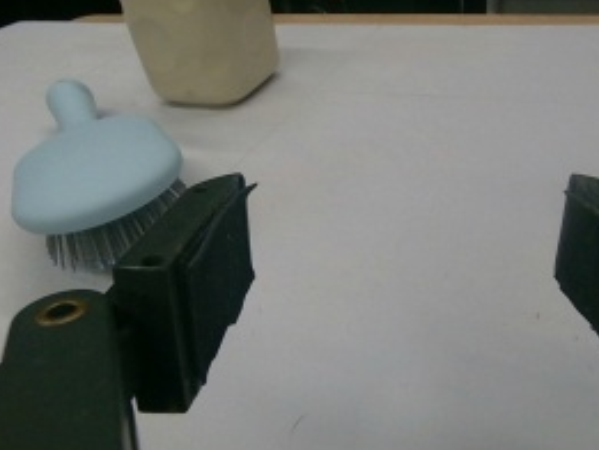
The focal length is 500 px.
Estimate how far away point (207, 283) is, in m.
0.078
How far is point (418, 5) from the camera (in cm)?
165.9
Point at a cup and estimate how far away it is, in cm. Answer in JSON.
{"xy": [193, 12], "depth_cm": 30.8}
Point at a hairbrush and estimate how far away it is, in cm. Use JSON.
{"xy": [90, 171], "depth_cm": 21.1}
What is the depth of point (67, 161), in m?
0.224
